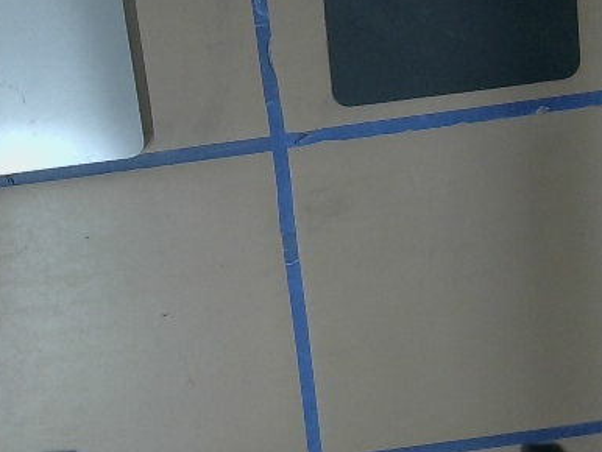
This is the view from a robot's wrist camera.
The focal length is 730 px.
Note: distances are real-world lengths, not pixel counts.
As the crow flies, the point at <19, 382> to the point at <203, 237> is 16.9 centimetres.
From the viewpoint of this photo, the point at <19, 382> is 50.6 centimetres away.
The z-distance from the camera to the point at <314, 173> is 49.3 centimetres.
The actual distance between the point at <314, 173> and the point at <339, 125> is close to 3.6 centimetres.
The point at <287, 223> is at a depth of 49.9 centimetres.
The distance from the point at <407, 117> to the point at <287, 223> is 10.8 centimetres.
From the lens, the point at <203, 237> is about 49.5 centimetres away.
